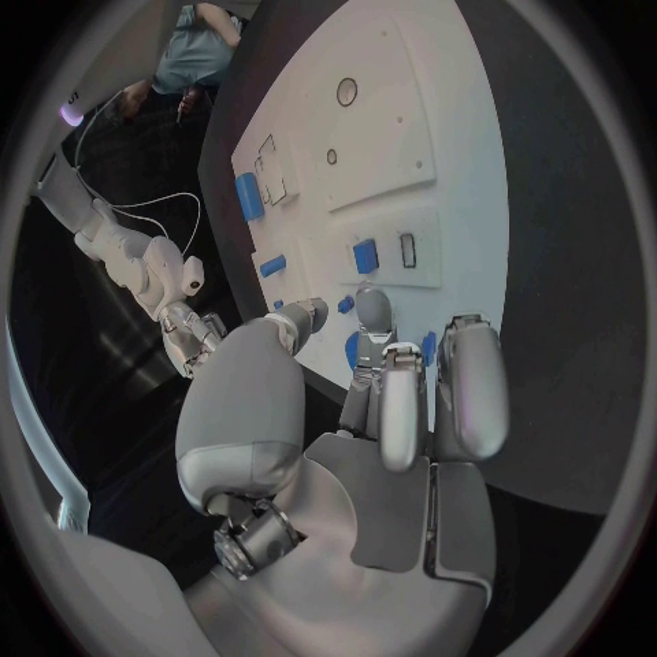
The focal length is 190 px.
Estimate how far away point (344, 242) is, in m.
0.184
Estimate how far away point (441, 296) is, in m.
0.141
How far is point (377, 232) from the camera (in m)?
0.152
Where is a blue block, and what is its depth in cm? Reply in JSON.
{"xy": [247, 185], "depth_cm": 23.8}
